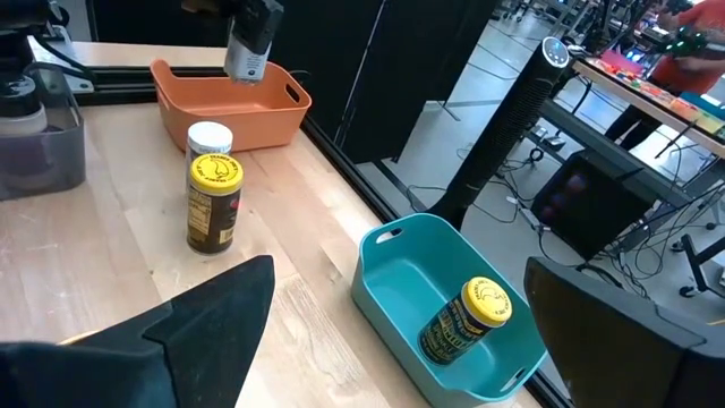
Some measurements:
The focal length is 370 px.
Between the teal bin at (419, 261) and the lid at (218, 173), the one farther from the gripper's fingertips is the teal bin.
To reach the lid, the yellow-lidded spice jar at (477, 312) would have to move horizontally in the image, toward the left.
In image terms, the vertical direction the yellow-lidded spice jar must move to reach the lid is up.
